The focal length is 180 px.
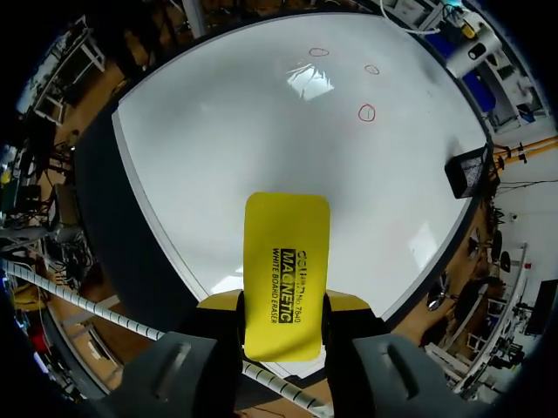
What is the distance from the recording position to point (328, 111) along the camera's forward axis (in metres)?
0.224

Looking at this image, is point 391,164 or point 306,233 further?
point 391,164

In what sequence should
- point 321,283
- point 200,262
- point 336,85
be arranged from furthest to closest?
point 336,85, point 200,262, point 321,283

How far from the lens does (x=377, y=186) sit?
0.225 m

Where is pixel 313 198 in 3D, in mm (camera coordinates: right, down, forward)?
(16, -8, 96)

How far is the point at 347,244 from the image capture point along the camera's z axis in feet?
0.711

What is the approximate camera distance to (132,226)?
19.5 cm

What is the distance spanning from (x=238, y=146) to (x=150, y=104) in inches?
7.55

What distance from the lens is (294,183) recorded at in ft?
0.703

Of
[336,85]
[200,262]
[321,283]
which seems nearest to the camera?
[321,283]

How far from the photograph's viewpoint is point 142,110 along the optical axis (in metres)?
0.201

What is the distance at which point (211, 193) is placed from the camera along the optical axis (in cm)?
20.5

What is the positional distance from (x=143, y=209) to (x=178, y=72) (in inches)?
9.48

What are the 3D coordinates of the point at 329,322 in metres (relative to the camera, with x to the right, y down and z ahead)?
(0.021, 0.051, 0.072)

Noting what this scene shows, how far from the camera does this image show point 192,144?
0.206 meters

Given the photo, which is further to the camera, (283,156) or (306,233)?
(283,156)

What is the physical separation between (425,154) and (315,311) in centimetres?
31.6

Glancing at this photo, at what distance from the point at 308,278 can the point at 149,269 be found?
229 millimetres

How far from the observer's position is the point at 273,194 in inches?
3.72

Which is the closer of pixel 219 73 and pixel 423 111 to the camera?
pixel 219 73

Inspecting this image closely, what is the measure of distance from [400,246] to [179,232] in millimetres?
300

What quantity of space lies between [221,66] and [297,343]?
0.356m

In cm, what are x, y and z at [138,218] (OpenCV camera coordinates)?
(-20.1, 0.7, 19.6)
